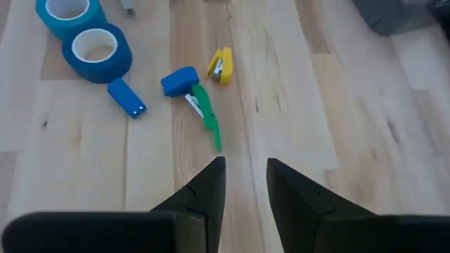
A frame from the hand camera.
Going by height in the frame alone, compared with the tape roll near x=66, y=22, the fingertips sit lower.
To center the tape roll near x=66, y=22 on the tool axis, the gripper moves 0.178 m to the left and 0.075 m up.
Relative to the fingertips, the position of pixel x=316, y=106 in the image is higher.
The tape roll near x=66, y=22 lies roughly 0.254 m from the fingertips.
